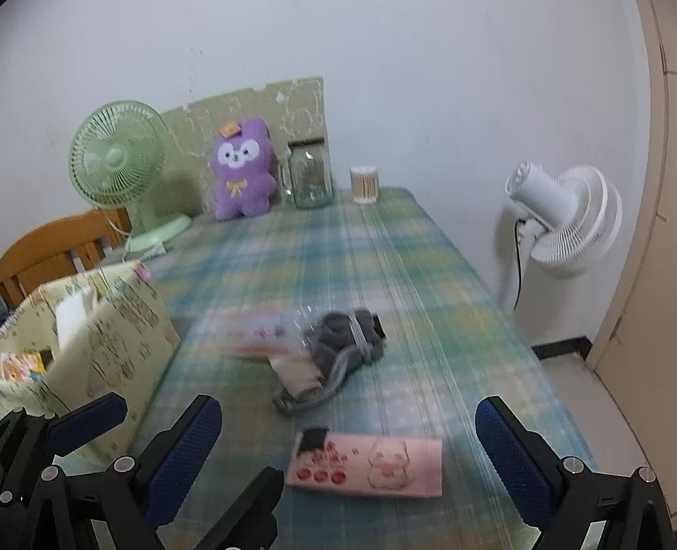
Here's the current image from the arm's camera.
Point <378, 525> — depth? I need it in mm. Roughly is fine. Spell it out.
One hundred twenty-six millimetres.

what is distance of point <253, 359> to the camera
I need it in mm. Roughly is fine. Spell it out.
Two hundred fifty-six millimetres.

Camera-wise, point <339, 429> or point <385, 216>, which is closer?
Point <339, 429>.

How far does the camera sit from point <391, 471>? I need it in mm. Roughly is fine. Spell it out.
One hundred forty-eight millimetres.

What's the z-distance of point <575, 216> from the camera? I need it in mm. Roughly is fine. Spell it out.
Five hundred seven millimetres.

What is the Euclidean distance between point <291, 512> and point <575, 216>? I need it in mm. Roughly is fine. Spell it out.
Seven hundred four millimetres.

